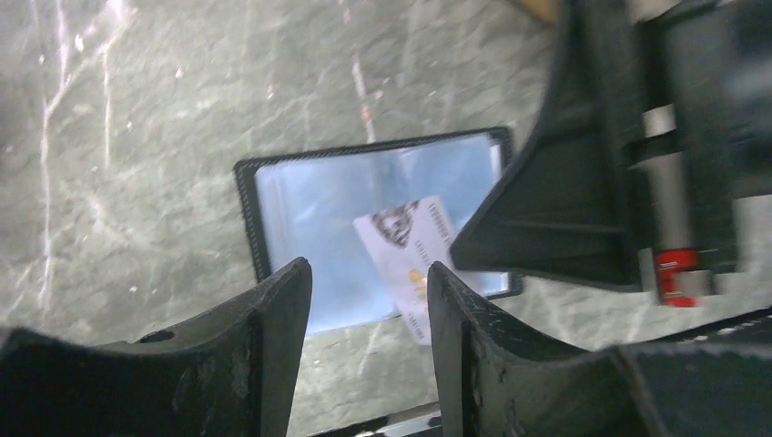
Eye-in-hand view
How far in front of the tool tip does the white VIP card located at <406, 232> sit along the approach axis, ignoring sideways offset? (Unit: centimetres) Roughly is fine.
Something like 5 centimetres.
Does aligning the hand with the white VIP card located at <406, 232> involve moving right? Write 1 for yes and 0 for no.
1
